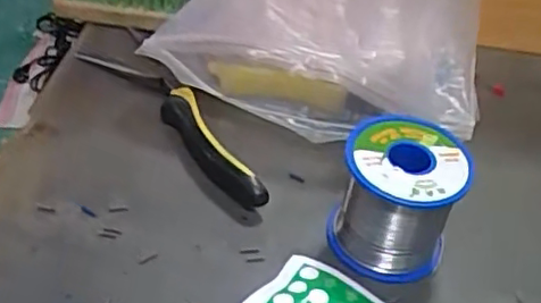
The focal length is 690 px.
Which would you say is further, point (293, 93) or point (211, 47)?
point (293, 93)

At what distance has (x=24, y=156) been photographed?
42.6 cm

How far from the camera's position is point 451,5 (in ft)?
1.517

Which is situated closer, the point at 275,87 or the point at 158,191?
the point at 158,191

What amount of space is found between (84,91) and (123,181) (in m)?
0.095

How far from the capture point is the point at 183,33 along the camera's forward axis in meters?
0.435

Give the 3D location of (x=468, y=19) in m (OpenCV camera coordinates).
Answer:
(0.130, -0.086, 0.455)

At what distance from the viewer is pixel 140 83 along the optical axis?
480 mm

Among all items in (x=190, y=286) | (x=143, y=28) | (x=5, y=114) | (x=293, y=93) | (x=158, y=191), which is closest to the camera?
(x=190, y=286)

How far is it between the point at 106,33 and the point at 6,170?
164 millimetres

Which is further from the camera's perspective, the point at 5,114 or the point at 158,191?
the point at 5,114

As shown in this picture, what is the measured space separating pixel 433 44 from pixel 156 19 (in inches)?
8.22

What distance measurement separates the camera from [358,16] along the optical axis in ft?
1.445

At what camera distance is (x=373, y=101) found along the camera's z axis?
41.9 cm

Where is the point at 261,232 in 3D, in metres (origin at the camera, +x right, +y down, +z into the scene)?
(-0.005, 0.046, 0.391)

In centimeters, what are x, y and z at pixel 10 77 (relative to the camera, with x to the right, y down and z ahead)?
(-68.3, -19.3, 184.4)

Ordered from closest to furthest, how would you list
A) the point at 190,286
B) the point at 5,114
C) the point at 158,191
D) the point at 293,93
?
the point at 190,286, the point at 158,191, the point at 293,93, the point at 5,114

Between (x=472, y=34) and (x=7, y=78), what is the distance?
161.9 centimetres

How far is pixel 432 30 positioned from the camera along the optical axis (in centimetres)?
45.2

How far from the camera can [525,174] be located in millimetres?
449

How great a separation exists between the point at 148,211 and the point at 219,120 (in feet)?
0.303

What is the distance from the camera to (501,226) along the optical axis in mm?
411

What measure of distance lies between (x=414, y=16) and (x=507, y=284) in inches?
7.17
